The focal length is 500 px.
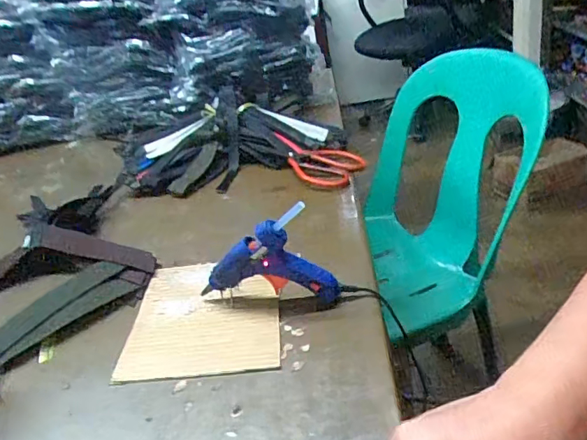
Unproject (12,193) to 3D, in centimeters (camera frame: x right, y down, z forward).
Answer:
(-62.4, -6.0, 111.9)

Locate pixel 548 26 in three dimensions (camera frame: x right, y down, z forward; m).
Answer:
(0.905, -0.689, 1.788)

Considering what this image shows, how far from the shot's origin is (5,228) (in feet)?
3.78

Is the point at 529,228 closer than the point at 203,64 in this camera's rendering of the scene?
No

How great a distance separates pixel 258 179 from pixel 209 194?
0.08m

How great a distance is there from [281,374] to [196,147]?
18.28 inches

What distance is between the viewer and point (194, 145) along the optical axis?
811 mm

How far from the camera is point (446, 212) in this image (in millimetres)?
1065

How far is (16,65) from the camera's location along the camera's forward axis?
3.288 feet

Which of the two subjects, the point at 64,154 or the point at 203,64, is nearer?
the point at 203,64

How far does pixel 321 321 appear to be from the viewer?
0.50 m

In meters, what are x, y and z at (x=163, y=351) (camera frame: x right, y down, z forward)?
(-0.128, 0.129, 0.492)

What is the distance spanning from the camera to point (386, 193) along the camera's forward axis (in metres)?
1.12

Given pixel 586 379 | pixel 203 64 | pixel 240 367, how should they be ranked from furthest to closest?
1. pixel 203 64
2. pixel 240 367
3. pixel 586 379

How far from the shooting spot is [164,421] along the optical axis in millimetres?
420

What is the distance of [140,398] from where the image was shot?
44.5 centimetres

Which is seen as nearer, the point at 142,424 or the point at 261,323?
the point at 142,424

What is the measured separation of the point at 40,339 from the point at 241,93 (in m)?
0.55

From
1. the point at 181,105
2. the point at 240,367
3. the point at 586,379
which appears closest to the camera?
the point at 586,379

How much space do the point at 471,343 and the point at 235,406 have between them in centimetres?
76.6

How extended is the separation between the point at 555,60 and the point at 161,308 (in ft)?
5.77

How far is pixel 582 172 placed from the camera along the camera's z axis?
5.375ft

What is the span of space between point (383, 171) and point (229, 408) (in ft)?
2.54
